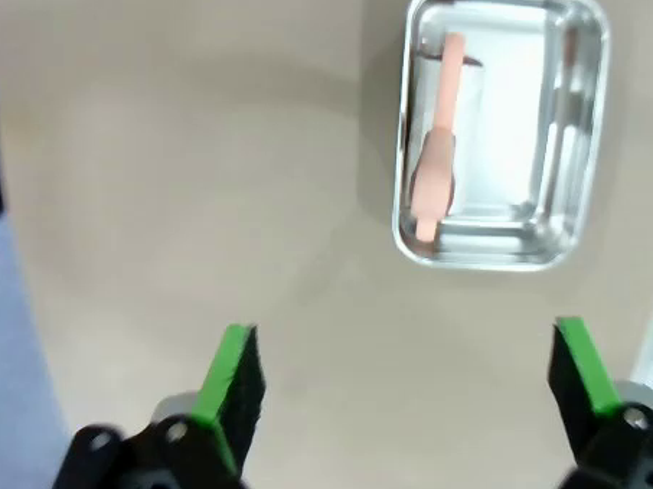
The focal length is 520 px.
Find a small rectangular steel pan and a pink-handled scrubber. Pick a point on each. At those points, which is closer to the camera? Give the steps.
Small rectangular steel pan: pixel (503, 121), depth: about 37.4 cm
Pink-handled scrubber: pixel (437, 157), depth: about 30.0 cm
Compare the depths: 30.0 < 37.4
Closer: pink-handled scrubber
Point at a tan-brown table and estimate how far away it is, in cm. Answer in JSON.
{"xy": [198, 124], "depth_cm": 36.9}
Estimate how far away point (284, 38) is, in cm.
35.2
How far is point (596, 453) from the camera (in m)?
0.09
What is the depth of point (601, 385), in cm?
10.5
